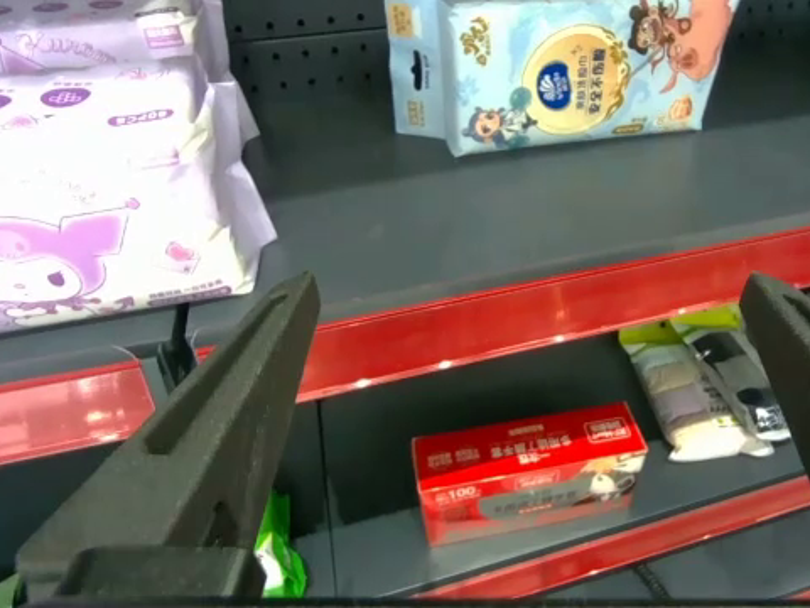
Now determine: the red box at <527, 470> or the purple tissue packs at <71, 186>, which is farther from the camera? the red box
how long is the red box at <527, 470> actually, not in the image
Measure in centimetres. 23.8 cm
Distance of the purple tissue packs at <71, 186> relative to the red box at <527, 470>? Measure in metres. 0.437 m
